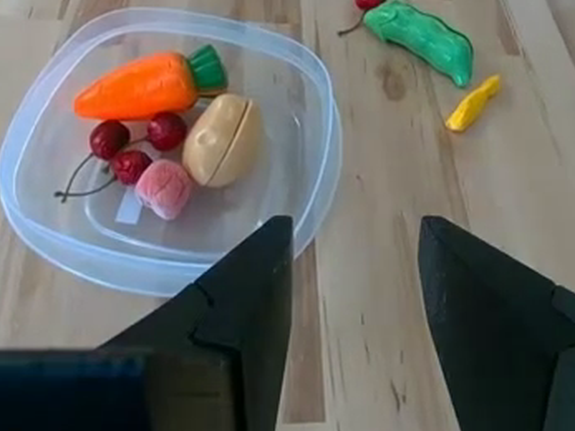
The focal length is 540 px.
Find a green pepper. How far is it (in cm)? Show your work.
Pixel: (403, 27)
Endpoints: (374, 7), (472, 67)
Span in the image = √((472 − 374)² + (67 − 7)²) = 115 px
True span ≈ 8.9 cm
Depth = focal length × true span ÷ span in the image = 540 × 8.9 ÷ 115 = 41.8 cm
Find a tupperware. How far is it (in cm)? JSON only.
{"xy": [141, 254], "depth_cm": 29.5}
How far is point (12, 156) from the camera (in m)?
0.323
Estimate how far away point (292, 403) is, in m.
0.266
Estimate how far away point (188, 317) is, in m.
0.064
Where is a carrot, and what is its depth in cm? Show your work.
Pixel: (159, 82)
Endpoints: (73, 103), (225, 70)
Span in the image = √((225 − 73)² + (103 − 70)²) = 156 px
True span ≈ 9.2 cm
Depth = focal length × true span ÷ span in the image = 540 × 9.2 ÷ 156 = 31.8 cm
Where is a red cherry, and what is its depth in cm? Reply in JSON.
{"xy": [168, 128], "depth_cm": 31.7}
